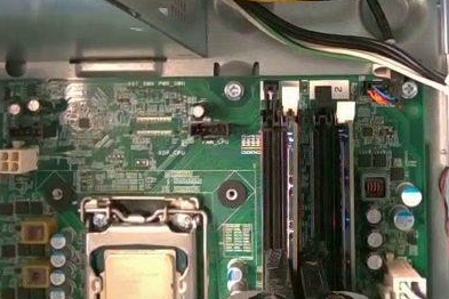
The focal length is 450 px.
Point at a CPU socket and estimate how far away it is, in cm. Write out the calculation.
Location: (139, 274)
Edge pixels: (86, 269), (207, 263)
Apparent span = √((207 - 86)² + (269 - 263)²) = 121 px
Actual span ≈ 5.0 cm
Depth = focal length · actual span / apparent span = 450 · 5.0 / 121 = 18.6 cm
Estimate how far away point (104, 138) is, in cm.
19.3
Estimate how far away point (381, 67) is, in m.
0.187
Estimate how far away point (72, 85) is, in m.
0.195
